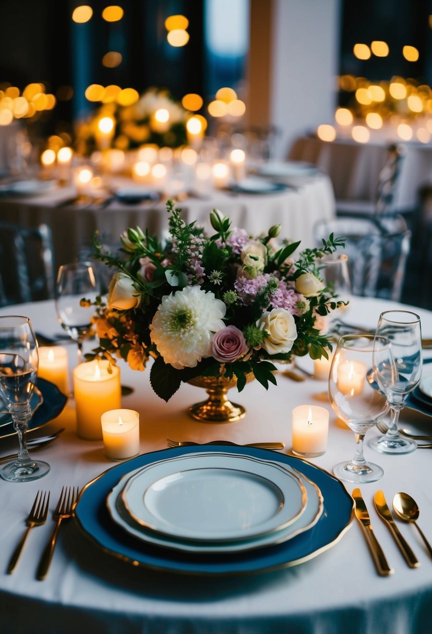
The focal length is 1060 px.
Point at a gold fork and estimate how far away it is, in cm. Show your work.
Pixel: (225, 442)
Edges: (167, 442), (284, 446)
Span in pixels = √((284 - 167)² + (446 - 442)²) = 117 px
Actual span ≈ 16.9 cm
Depth = focal length × actual span / span in pixels = 1060 × 16.9 / 117 = 153.1 cm
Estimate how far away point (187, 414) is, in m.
1.659
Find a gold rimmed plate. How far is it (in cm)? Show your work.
Pixel: (213, 561)
Edges: (76, 520), (350, 522)
Span in pixels = √((350 - 76)² + (522 - 520)²) = 274 px
Actual span ≈ 32.6 cm
Depth = focal length × actual span / span in pixels = 1060 × 32.6 / 274 = 126.1 cm
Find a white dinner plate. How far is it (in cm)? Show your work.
Pixel: (218, 547)
Edges: (116, 522), (319, 516)
Span in pixels = √((319 - 116)² + (522 - 516)²) = 203 px
Actual span ≈ 24.1 cm
Depth = focal length × actual span / span in pixels = 1060 × 24.1 / 203 = 125.8 cm
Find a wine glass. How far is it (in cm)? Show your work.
Pixel: (358, 398)
Edges: (358, 335), (358, 482)
Span in pixels = 482 - 335 = 147 px
Actual span ≈ 19.9 cm
Depth = focal length × actual span / span in pixels = 1060 × 19.9 / 147 = 143.5 cm
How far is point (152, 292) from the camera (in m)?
1.548
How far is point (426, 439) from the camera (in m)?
1.565
